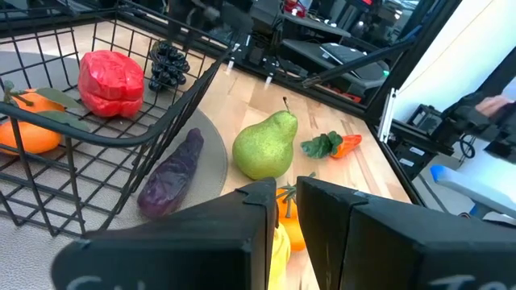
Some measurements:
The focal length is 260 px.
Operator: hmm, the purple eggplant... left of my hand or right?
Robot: left
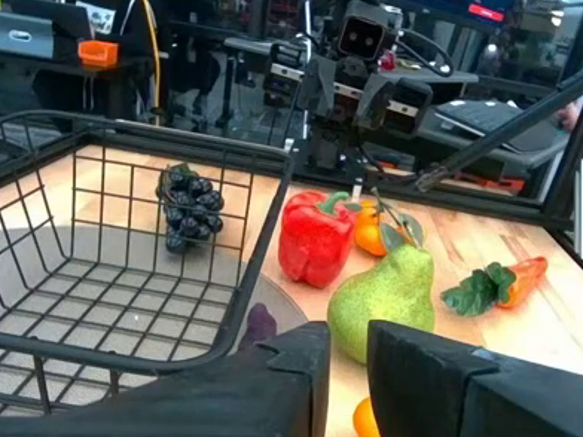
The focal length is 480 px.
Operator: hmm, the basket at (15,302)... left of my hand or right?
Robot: left
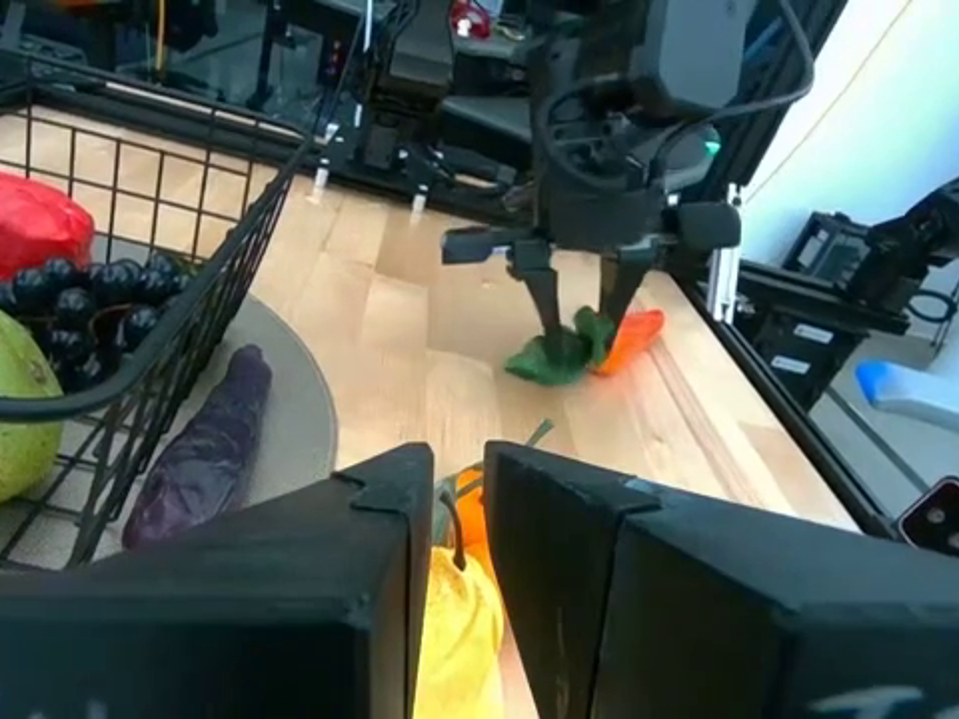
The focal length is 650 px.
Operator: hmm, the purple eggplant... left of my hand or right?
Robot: left
